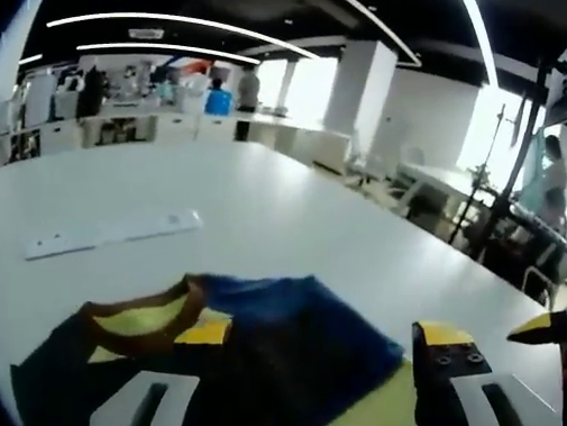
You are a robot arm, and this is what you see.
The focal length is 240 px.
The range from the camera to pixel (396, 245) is 39 centimetres.
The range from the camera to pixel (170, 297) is 20 centimetres.
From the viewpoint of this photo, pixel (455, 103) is 305 centimetres away.
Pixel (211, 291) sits 22 centimetres from the camera.
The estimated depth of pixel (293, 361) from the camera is 16 centimetres.
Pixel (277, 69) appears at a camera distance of 544 centimetres.
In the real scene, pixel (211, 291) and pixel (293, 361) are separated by 10 centimetres, point to point.
